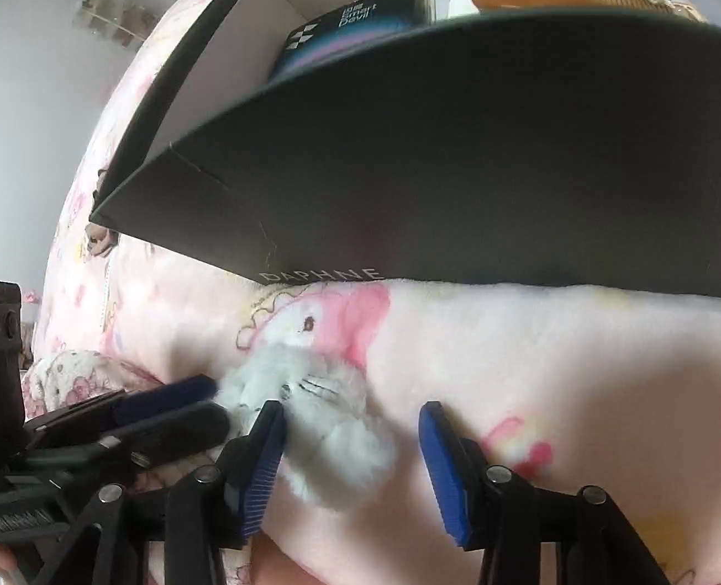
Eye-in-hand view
Say the depth of the spot at x=473, y=292. -> 11.6 cm
quick q: the spot at x=169, y=216 farther from cam than the spot at x=387, y=146? Yes or no? -> yes
Based on this photo, what's the distance between the spot at x=119, y=467 and the spot at x=90, y=144? -> 96.6 cm
Of the spot at x=119, y=467 and the spot at x=131, y=349, which is a longer way from the camera? -> the spot at x=131, y=349
I want to know how far the spot at x=90, y=144 is from the camera. -> 63.8 cm
